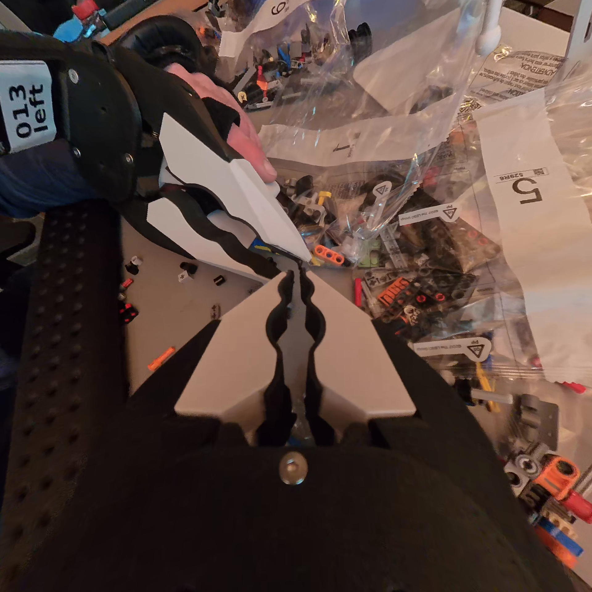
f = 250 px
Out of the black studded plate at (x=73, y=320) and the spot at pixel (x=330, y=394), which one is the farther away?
black studded plate at (x=73, y=320)
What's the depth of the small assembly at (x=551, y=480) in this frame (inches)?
3.9
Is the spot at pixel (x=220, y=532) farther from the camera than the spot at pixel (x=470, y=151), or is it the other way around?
spot at pixel (x=470, y=151)
